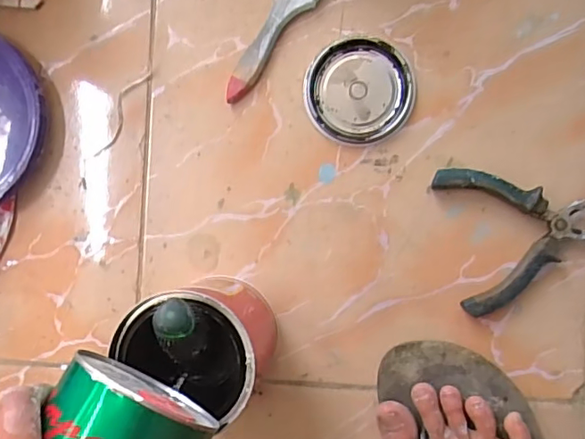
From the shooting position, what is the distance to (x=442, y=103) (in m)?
0.491

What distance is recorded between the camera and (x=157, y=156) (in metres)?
0.517

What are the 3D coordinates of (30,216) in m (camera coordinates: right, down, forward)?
(-0.252, -0.003, 0.527)

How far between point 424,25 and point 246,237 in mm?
251

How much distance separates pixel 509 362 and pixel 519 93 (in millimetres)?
237

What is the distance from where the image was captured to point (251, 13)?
0.509 m

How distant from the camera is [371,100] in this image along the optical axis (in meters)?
0.495

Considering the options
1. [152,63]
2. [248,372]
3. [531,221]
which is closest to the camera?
[248,372]

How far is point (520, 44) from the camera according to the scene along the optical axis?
48.3 cm

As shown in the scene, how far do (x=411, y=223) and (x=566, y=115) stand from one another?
16.4cm

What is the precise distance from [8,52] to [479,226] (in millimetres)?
457

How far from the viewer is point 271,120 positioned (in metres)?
0.506

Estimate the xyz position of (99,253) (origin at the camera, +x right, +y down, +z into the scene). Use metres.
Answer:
(-0.183, 0.033, 0.520)

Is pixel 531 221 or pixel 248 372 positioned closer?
pixel 248 372

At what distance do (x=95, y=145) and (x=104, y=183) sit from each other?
3.7 cm

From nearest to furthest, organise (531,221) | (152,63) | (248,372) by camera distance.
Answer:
(248,372) < (531,221) < (152,63)

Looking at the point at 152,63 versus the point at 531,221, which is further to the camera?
the point at 152,63

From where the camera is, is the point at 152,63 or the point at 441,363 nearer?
the point at 441,363

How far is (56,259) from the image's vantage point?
0.521m

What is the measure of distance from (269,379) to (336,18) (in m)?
0.336

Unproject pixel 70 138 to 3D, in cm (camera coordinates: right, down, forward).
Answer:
(-21.2, -7.7, 52.5)

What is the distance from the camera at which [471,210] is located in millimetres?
484

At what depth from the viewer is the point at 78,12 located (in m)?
0.527
